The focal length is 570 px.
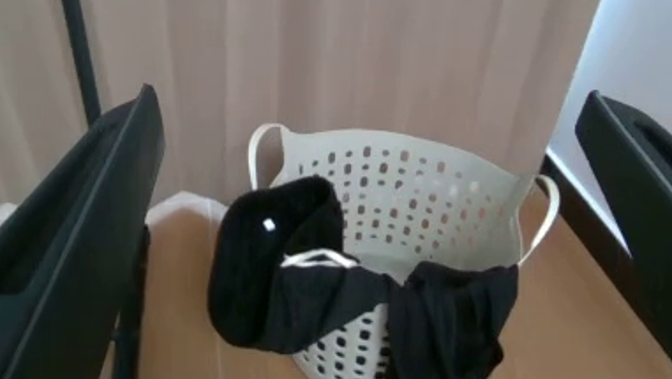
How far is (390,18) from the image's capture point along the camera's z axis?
1.097 m

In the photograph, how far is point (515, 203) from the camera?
910 millimetres

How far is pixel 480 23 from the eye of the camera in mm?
1155

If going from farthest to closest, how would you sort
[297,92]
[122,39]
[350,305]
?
[297,92], [122,39], [350,305]

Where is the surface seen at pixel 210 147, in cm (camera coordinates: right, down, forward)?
(-26.5, -9.1, 121.9)

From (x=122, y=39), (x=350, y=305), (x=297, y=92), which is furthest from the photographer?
(x=297, y=92)

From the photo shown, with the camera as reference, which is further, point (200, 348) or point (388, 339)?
point (200, 348)

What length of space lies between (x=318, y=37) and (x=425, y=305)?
566 millimetres

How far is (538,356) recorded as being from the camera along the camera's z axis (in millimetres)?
1097

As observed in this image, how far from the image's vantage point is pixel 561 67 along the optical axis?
1255 millimetres

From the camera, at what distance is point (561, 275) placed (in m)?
1.268

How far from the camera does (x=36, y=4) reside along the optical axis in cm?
98.9

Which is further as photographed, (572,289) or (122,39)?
(572,289)

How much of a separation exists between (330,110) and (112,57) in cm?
43.9

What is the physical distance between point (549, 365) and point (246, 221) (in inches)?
26.11

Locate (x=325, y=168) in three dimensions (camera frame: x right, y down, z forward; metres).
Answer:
(-0.017, -0.040, 1.040)

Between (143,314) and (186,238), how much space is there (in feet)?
0.691

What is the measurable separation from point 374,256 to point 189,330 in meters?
0.389

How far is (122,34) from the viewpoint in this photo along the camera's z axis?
99.8cm

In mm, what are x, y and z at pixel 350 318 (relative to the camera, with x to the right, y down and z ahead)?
(19, 158, 726)

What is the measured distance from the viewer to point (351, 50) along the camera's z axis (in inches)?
43.98

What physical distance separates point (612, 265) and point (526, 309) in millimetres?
230

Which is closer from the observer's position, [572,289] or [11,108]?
[11,108]
